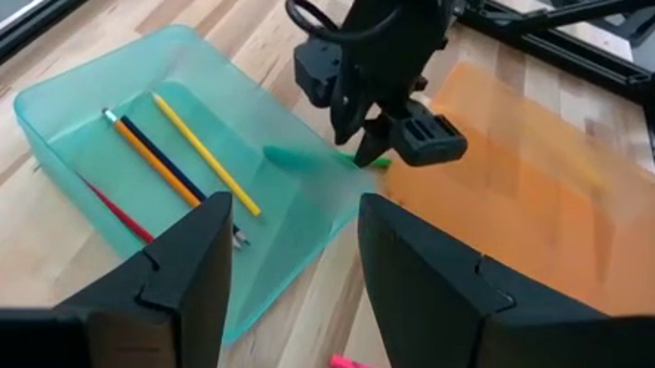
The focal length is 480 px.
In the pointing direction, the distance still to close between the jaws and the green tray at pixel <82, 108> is 33.0 cm.
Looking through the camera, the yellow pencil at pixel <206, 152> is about 46.4 cm away.
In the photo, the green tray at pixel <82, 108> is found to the left of the gripper.
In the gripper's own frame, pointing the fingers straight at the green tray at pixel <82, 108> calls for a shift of 17.8 cm left and 7.5 cm down.
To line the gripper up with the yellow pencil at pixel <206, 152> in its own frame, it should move 6.4 cm left and 12.0 cm down.
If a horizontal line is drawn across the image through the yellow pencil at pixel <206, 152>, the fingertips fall below it.
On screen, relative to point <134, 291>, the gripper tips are higher.
